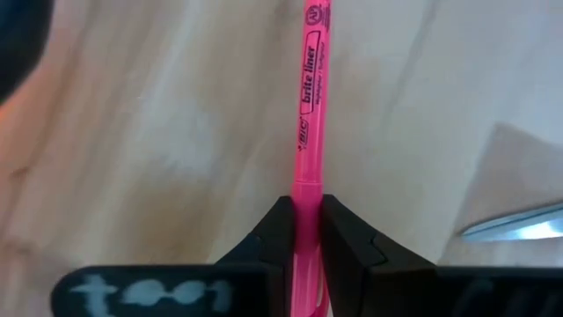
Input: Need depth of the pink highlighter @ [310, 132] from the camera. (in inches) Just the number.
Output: 3.8
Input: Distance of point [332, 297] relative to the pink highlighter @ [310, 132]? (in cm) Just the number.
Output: 5.3
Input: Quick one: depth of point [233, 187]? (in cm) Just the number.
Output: 10.7
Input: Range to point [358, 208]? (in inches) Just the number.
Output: 4.3
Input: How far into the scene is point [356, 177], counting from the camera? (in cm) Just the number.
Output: 10.9
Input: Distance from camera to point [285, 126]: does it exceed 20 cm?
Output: Nope.
